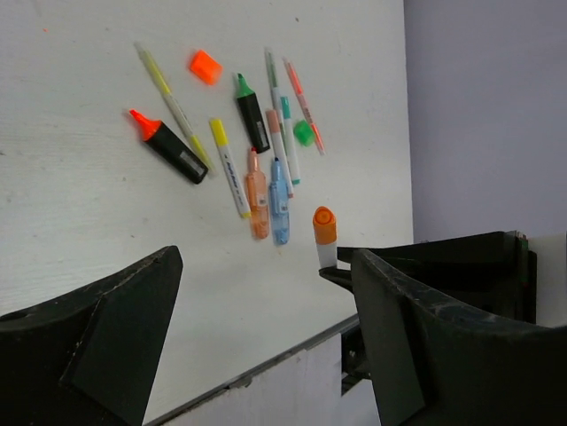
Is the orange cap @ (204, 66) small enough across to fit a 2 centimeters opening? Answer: no
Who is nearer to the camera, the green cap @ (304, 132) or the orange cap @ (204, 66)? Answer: For the green cap @ (304, 132) versus the orange cap @ (204, 66), closer to the camera is the orange cap.
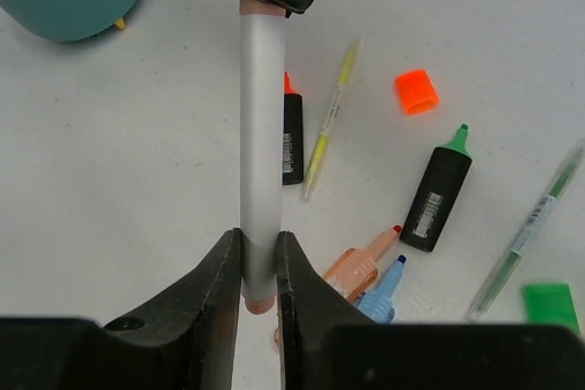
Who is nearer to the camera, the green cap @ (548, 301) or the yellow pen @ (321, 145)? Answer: For the green cap @ (548, 301) versus the yellow pen @ (321, 145), closer to the camera is the green cap.
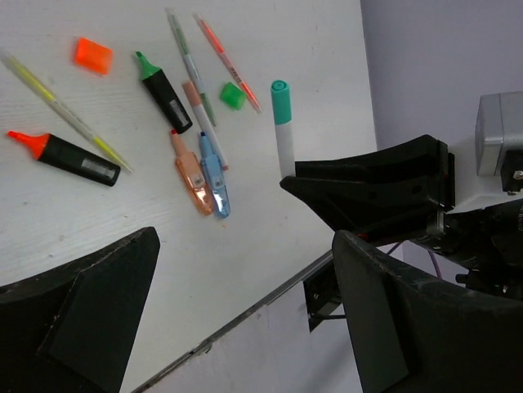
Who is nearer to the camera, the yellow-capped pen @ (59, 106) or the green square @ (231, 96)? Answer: For the yellow-capped pen @ (59, 106) versus the green square @ (231, 96), closer to the camera is the yellow-capped pen.
